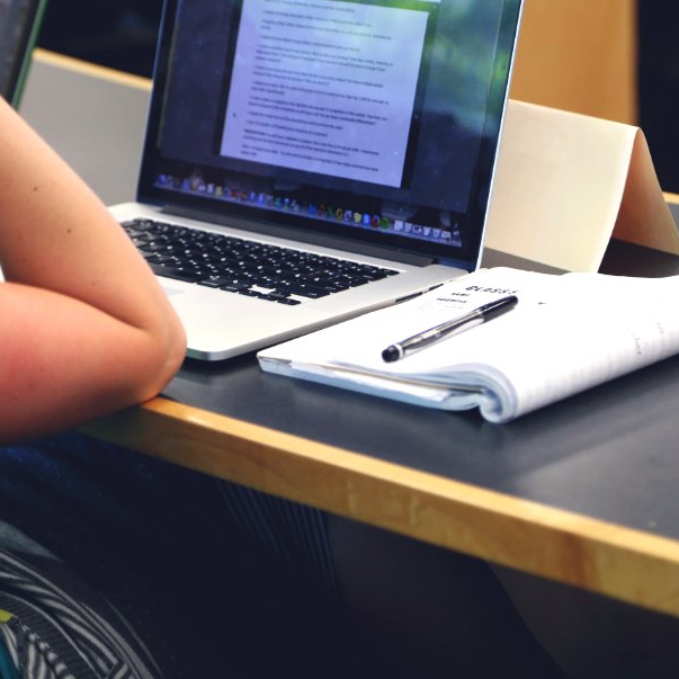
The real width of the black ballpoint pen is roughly 0.8 centimetres.
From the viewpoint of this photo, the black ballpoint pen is 112.7 centimetres away.
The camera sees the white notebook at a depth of 108.1 centimetres.
